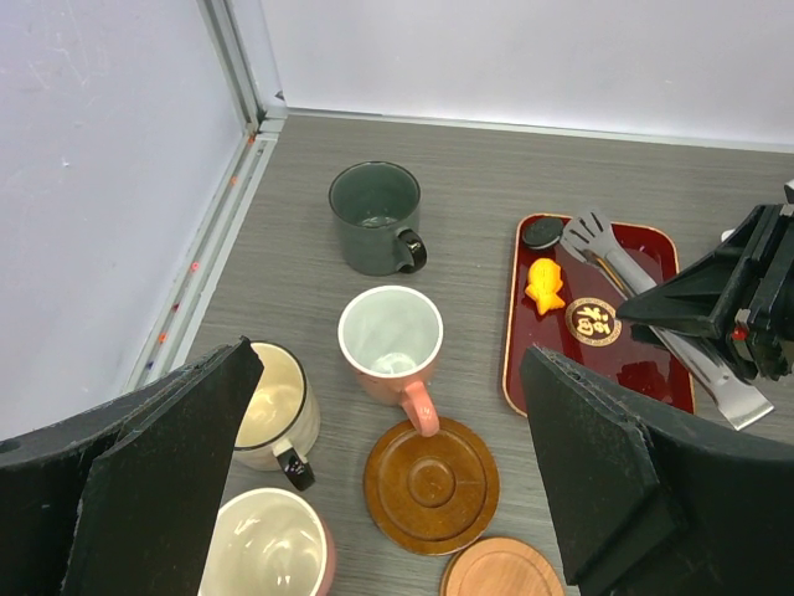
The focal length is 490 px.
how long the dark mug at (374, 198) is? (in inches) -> Maybe 4.6 in.
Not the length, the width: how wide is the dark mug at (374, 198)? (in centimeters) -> I'd put it at 7.9 cm.
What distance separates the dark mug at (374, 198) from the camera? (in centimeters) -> That's 52.6 cm.
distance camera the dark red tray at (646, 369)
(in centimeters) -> Its depth is about 45.9 cm.
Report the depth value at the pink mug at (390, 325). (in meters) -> The camera is 0.432 m from the pink mug at (390, 325).
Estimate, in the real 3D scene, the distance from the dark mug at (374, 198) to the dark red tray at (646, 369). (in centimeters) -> Best guess: 32.3 cm.
